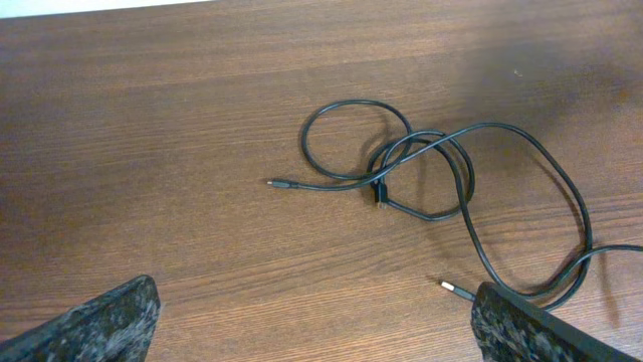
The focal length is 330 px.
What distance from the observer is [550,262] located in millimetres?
344

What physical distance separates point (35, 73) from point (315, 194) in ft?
1.299

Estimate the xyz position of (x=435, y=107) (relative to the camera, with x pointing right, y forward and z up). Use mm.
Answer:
(146, 419, 96)

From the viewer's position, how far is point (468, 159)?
0.384 metres

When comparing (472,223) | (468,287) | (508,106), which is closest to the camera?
(468,287)

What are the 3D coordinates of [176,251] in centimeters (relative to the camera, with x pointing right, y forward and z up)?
(-15.0, 33.3, -7.2)

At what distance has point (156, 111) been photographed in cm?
40.0

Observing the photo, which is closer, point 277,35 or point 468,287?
point 468,287

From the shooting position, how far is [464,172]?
1.257 feet

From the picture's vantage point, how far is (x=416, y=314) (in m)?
0.318

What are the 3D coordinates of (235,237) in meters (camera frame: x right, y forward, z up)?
(-0.091, 0.341, -0.059)

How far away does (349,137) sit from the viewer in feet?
1.300

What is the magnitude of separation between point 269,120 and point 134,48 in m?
0.221

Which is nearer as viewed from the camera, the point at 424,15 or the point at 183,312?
the point at 183,312

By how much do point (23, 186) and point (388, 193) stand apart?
403 millimetres

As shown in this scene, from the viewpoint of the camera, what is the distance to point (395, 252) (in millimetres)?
342

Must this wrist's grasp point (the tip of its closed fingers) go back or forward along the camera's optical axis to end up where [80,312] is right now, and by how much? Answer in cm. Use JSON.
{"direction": "back", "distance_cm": 2.6}

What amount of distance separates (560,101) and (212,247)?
47.5cm

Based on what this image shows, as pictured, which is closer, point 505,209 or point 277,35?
point 505,209

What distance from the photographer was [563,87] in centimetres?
44.0

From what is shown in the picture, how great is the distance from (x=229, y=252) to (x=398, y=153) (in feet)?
0.727

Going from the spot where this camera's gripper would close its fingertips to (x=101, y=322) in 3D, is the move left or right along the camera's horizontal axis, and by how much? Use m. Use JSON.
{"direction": "left", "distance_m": 0.046}

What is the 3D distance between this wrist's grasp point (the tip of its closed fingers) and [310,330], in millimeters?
240

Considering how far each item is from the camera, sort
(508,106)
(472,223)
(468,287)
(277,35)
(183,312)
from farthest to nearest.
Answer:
1. (277,35)
2. (508,106)
3. (472,223)
4. (468,287)
5. (183,312)

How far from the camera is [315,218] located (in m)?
0.353

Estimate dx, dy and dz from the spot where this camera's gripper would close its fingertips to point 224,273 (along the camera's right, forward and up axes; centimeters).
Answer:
(-9.7, 23.1, -5.8)

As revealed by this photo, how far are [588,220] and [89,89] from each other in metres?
0.615
